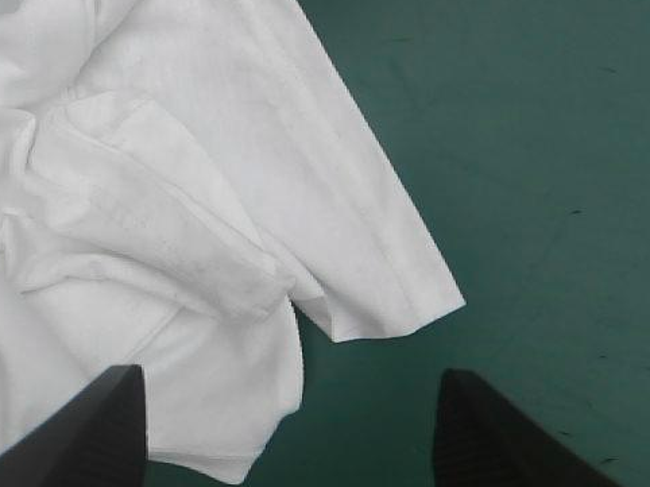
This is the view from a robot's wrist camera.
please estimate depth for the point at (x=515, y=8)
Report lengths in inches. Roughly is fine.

10 inches

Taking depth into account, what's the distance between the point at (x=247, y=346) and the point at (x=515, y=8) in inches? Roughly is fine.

7 inches

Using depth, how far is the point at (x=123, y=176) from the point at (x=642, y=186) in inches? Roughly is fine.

8 inches

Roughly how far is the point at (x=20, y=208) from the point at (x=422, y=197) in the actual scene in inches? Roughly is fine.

6 inches

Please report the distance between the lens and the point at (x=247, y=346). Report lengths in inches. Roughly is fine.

11 inches

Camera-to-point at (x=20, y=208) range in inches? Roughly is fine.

10 inches

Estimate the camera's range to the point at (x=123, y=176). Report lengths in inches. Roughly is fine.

10 inches

